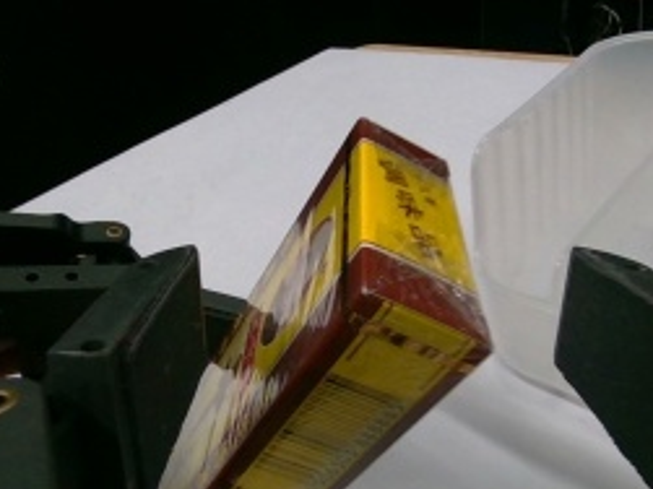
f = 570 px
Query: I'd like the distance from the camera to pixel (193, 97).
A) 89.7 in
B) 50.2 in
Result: B) 50.2 in
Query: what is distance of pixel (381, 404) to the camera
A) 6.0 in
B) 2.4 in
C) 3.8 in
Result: C) 3.8 in
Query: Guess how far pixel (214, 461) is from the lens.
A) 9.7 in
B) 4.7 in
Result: B) 4.7 in
